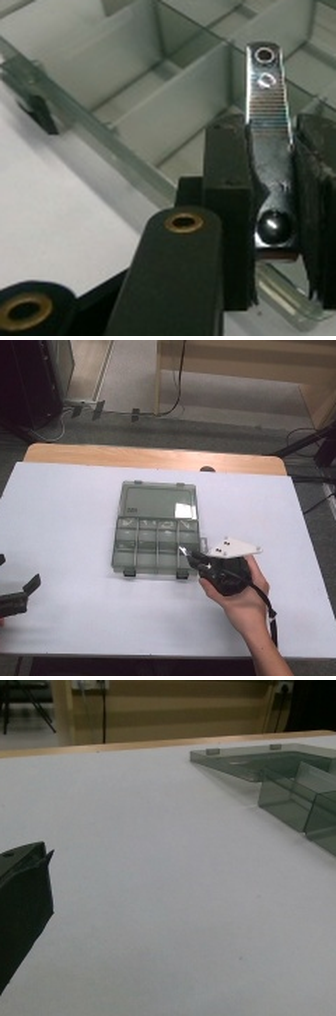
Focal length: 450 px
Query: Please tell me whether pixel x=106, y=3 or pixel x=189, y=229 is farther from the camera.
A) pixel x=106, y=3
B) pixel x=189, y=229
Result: A
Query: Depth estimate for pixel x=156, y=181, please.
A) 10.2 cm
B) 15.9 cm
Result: B
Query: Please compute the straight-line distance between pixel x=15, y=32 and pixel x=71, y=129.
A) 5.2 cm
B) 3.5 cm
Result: A
